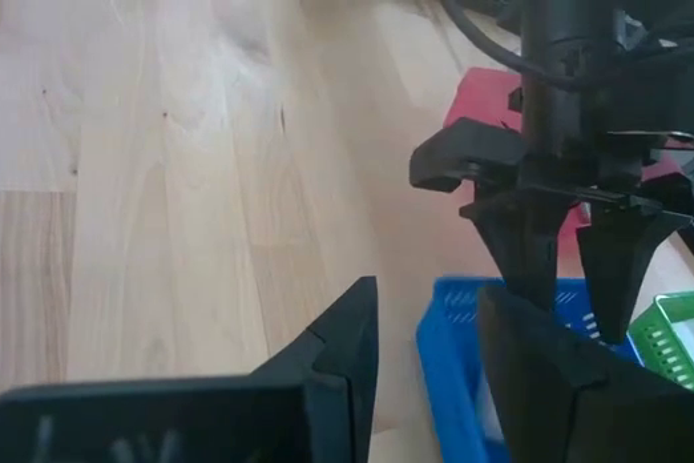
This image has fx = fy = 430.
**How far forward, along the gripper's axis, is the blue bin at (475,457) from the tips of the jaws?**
6.1 cm.

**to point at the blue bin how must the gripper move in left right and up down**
Right 2.6 cm / down 11.7 cm.

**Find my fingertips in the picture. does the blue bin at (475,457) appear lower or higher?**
Lower.

